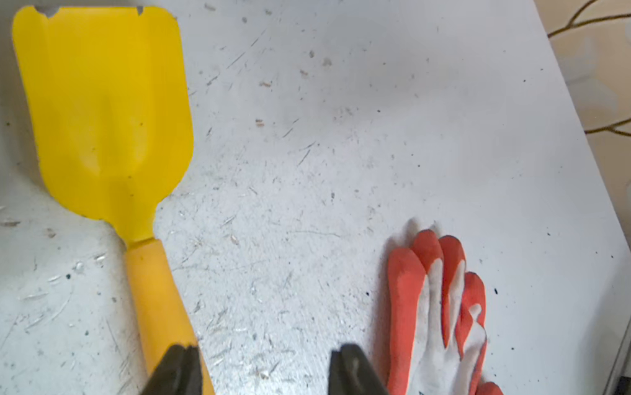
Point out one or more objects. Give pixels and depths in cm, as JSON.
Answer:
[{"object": "yellow shovel", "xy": [103, 100], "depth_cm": 17.0}]

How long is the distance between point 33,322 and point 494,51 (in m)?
0.463

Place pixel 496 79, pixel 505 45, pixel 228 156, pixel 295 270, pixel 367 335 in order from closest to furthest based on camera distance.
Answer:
pixel 228 156, pixel 295 270, pixel 367 335, pixel 496 79, pixel 505 45

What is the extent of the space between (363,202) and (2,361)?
0.209 m

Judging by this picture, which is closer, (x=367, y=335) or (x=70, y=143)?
(x=70, y=143)

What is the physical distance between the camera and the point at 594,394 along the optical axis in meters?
0.468

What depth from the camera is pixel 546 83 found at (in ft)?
1.738

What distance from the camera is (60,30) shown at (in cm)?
15.3

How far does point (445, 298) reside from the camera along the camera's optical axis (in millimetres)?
297

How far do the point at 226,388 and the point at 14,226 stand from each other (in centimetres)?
11.8

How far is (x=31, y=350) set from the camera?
0.516 ft

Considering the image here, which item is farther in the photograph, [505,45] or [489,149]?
[505,45]

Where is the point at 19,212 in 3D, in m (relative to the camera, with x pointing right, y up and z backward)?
(-0.119, -0.006, -0.157)

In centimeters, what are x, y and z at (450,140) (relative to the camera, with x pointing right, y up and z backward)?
(11.3, 4.9, -37.0)

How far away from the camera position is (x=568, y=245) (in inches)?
19.18

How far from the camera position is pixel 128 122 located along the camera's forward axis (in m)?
0.179

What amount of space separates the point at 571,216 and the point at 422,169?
26.3 centimetres

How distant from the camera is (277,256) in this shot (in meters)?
0.237
